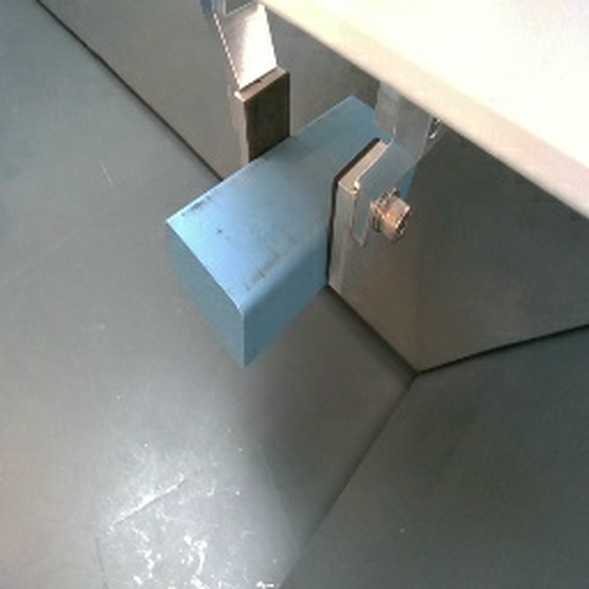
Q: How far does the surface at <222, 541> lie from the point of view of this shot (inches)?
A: 7.7 in
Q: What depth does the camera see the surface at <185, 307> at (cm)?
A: 26.1 cm
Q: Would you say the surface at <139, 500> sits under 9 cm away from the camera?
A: no
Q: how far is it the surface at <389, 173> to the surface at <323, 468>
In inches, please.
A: 5.9 in
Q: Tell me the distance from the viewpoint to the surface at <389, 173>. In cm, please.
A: 10.9 cm
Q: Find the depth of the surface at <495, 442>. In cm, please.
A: 17.3 cm
